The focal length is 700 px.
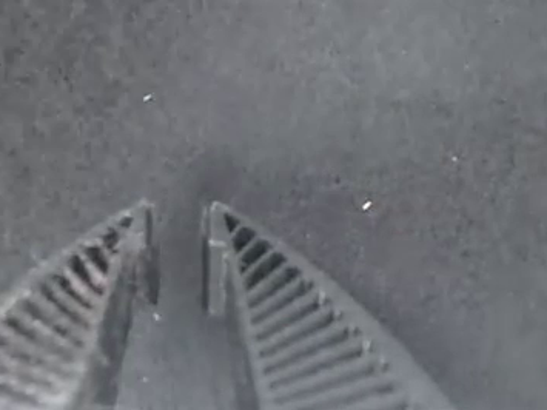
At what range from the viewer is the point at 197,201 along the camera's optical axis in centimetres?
15.0

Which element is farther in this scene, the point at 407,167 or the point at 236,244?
the point at 407,167

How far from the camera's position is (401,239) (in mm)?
151

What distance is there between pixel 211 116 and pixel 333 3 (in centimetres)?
3.5

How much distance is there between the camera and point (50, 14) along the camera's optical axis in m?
0.146

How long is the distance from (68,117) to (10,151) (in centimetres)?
1.5

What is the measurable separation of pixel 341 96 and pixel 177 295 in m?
0.053

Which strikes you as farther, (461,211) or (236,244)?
(461,211)

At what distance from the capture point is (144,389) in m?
0.143

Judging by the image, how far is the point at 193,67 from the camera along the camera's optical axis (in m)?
0.147

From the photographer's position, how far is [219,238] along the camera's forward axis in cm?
12.0

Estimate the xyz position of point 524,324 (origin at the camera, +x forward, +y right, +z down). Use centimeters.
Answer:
(15.3, 5.1, 2.4)

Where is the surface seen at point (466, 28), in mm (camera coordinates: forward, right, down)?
(147, 40, -37)

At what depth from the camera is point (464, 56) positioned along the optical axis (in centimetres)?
14.8

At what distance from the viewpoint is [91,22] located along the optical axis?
146mm

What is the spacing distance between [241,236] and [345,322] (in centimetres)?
3.1

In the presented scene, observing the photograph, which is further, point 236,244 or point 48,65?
point 48,65

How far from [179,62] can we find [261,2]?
0.85 inches

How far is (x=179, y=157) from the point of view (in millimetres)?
149

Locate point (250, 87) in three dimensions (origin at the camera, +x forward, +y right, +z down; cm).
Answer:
(14.8, -0.5, -2.5)

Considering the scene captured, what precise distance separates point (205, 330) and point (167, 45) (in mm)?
60
